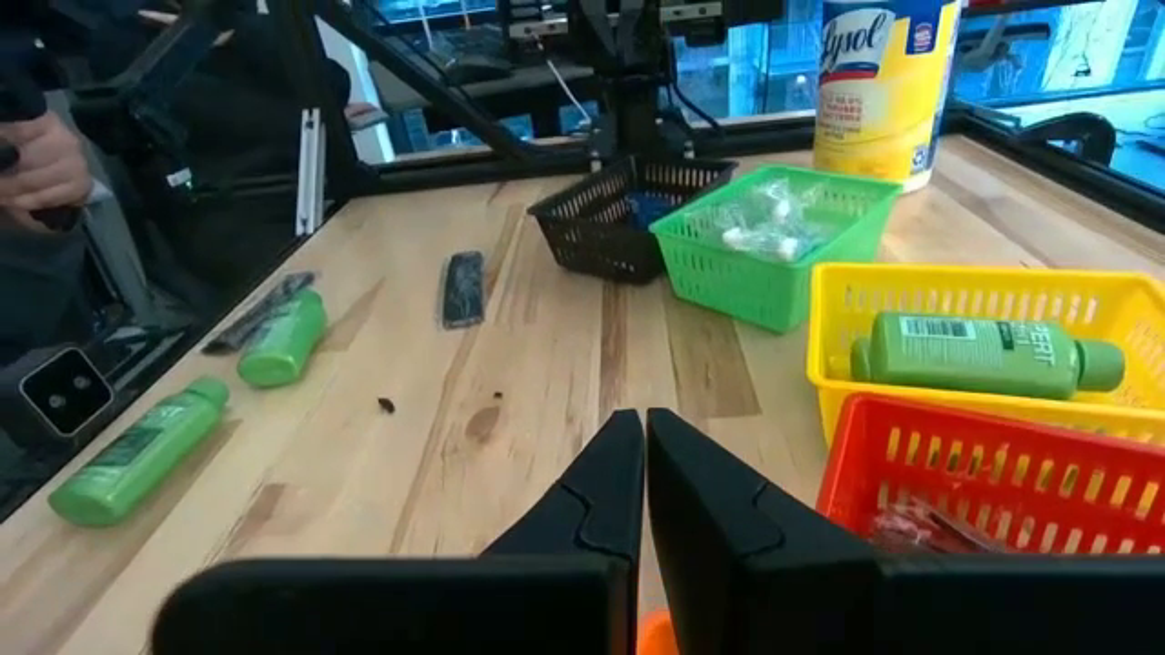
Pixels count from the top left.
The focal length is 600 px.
The side of the image the green mini bottle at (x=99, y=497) must move toward to reach the red basket at (x=1053, y=488) is the right.
Taking the green mini bottle as reference, the black basket at (x=601, y=246) appears on the right side in the photo.
Taking the black basket at (x=601, y=246) as reference, the yellow basket at (x=1105, y=306) appears on the right side in the photo.
